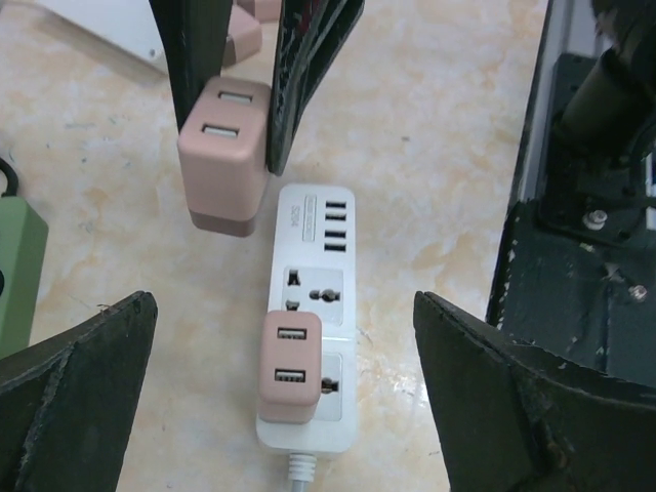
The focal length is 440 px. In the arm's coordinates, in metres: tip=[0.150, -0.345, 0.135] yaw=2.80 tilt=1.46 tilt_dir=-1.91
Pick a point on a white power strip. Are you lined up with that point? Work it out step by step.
White power strip: at (313, 284)
Going straight down, the gripper lands at: (284, 348)
Error right in the picture: about 0.015 m
Error up in the picture: about 0.054 m
Picture right, in the arm's axes = (cos(yaw), sin(yaw)) = (cos(2.80), sin(2.80)) = (-0.942, 0.335)
Picture up, in the arm's axes = (-sin(yaw), cos(yaw)) = (-0.335, -0.942)
Move = error right * picture right + error up * picture up = 0.015 * (-0.942, 0.335) + 0.054 * (-0.335, -0.942) = (-0.032, -0.046) m
New position = tip + move = (0.150, -0.345) + (-0.032, -0.046) = (0.118, -0.391) m
Length of the move = sqrt((-0.032)^2 + (-0.046)^2) = 0.056 m
Lined up (within 0.02 m)? 0.056 >= 0.02, so no
